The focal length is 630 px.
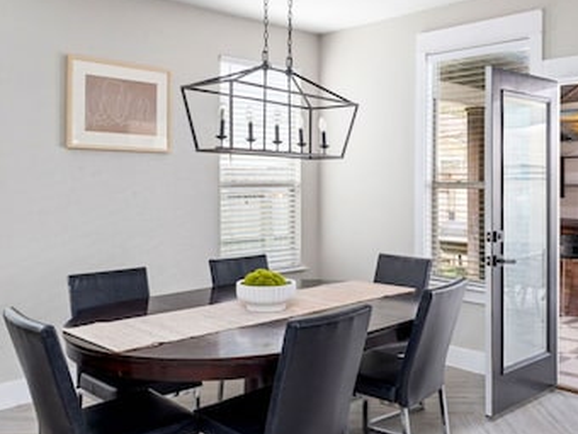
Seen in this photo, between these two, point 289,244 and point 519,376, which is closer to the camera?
point 519,376

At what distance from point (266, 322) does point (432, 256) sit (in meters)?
2.36

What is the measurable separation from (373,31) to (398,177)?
4.01 ft

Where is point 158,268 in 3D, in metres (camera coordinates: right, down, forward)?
(-0.91, 0.36, 4.48)

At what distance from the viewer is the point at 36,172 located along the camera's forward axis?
3888 millimetres

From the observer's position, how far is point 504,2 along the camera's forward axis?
4.18 meters

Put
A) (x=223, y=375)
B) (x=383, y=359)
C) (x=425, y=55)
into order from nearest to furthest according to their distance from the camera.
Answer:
(x=223, y=375), (x=383, y=359), (x=425, y=55)

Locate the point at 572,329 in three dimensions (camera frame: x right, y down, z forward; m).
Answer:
(2.62, 1.03, 5.74)

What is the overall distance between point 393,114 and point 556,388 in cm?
229

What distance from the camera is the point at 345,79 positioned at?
207 inches

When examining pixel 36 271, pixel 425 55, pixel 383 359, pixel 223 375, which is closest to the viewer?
pixel 223 375

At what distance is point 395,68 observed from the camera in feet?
16.0

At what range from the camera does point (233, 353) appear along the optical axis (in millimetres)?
2297

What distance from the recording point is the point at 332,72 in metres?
5.39

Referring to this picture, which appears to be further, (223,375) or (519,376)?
(519,376)

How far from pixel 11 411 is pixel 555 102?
152 inches

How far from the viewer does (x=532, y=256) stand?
3.93 meters

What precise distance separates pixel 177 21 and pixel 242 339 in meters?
2.85

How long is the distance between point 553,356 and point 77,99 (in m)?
3.47

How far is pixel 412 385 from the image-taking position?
2.81 metres

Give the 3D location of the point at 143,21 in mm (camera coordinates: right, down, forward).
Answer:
(-1006, -1361, 4338)

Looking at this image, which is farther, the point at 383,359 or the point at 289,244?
the point at 289,244

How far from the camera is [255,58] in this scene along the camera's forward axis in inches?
198
